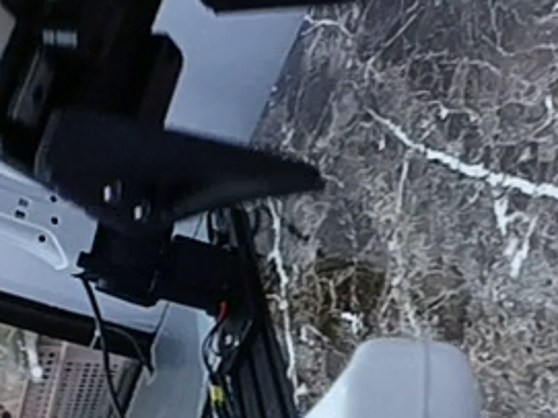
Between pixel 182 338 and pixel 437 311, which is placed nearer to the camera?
pixel 437 311

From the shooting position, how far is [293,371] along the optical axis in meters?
0.485

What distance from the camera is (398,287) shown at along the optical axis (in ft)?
1.270

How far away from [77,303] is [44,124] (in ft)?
2.392

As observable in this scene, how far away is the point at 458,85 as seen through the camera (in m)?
0.385

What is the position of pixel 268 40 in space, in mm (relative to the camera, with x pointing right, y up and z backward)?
(-13, 183, -753)

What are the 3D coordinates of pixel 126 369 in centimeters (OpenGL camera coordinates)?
(-22.8, -23.7, -101.5)

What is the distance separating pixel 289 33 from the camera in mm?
753

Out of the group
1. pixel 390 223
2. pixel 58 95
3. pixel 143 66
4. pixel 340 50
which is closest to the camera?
pixel 58 95

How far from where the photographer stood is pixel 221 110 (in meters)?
0.792

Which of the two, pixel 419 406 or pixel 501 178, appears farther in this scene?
pixel 501 178

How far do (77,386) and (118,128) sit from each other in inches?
34.66

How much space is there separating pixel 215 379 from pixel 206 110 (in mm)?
315

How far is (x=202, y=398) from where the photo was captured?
0.640 metres

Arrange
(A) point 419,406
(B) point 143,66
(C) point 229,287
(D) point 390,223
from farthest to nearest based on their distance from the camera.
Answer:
(C) point 229,287 → (D) point 390,223 → (B) point 143,66 → (A) point 419,406

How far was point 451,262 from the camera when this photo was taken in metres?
0.344

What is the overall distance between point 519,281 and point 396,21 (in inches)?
10.36

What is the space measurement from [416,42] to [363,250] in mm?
142

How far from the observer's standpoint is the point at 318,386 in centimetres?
44.4

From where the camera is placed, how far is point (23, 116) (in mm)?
205

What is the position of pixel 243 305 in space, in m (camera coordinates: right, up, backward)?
(-0.030, -0.083, -0.601)

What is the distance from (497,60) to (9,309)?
0.720 meters

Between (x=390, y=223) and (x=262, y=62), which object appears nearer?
(x=390, y=223)
